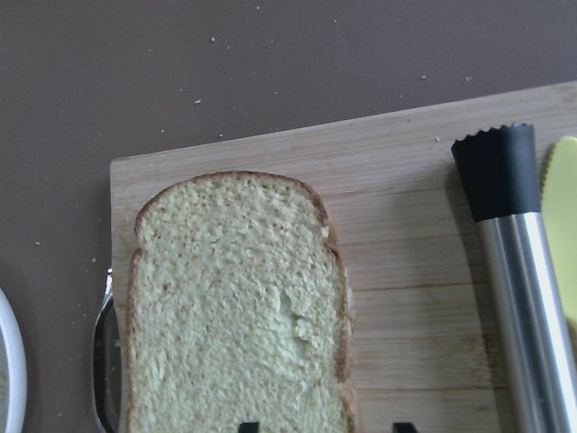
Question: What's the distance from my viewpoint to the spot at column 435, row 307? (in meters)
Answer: 0.188 m

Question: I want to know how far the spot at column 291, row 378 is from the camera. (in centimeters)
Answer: 18.3 cm

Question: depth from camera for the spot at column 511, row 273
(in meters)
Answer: 0.162 m

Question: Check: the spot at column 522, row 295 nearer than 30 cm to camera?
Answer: Yes

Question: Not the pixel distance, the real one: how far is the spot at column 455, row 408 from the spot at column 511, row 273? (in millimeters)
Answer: 65 mm

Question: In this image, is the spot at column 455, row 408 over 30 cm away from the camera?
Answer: No

